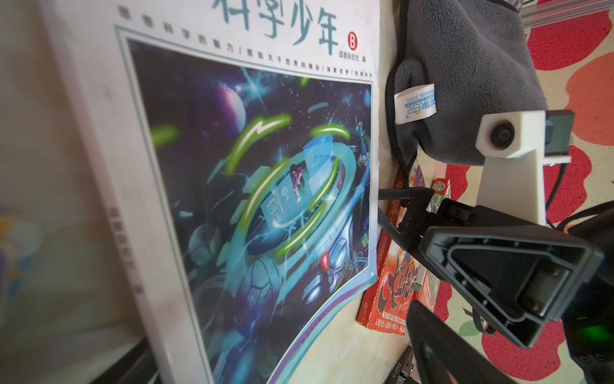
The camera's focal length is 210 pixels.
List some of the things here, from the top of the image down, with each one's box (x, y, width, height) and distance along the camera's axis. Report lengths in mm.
1. gray cloth: [393, 0, 154, 165]; 190 mm
2. red book: [357, 164, 67, 171]; 251 mm

